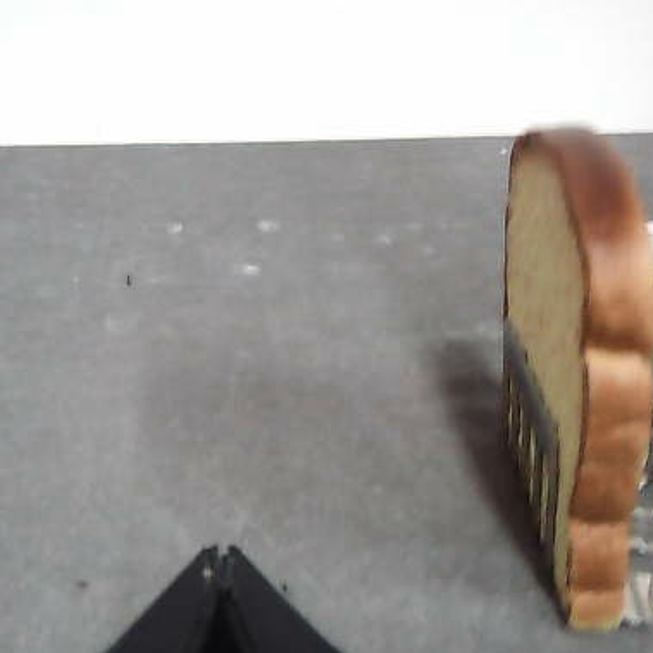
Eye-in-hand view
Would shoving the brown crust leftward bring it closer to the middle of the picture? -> yes
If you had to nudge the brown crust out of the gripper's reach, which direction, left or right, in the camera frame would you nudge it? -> right
